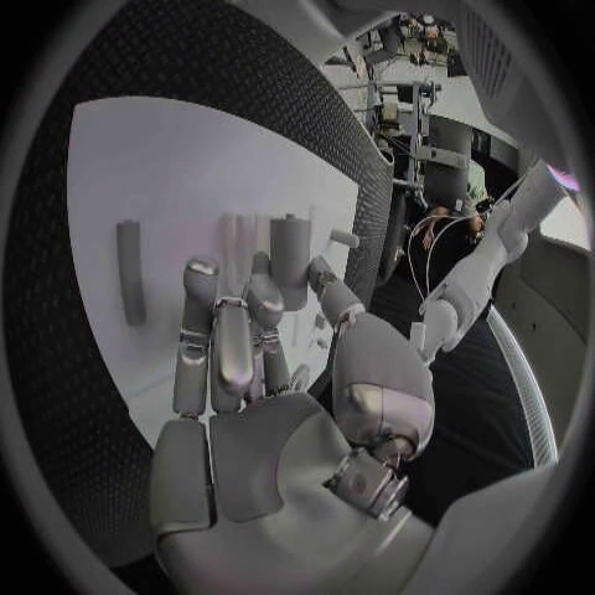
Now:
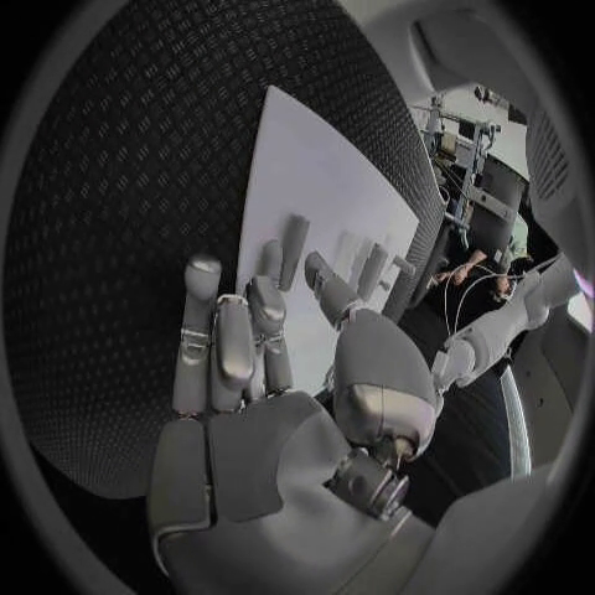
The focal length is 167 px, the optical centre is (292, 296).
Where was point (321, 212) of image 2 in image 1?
[176, 203]
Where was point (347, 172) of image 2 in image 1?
[206, 141]
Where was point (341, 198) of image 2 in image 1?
[205, 176]
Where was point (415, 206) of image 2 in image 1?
[351, 171]
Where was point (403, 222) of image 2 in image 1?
[333, 188]
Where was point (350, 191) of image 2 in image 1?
[218, 163]
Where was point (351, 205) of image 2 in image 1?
[226, 179]
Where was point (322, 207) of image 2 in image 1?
[176, 196]
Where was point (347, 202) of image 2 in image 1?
[218, 178]
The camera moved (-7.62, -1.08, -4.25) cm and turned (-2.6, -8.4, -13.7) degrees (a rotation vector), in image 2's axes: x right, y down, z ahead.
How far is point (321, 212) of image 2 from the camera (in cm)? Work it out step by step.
In image 1: (176, 203)
Lens distortion: too large to triangulate
Depth by eye: about 13.9 cm
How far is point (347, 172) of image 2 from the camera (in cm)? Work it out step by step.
In image 1: (206, 141)
Lens distortion: too large to triangulate
Depth by eye: about 13.5 cm
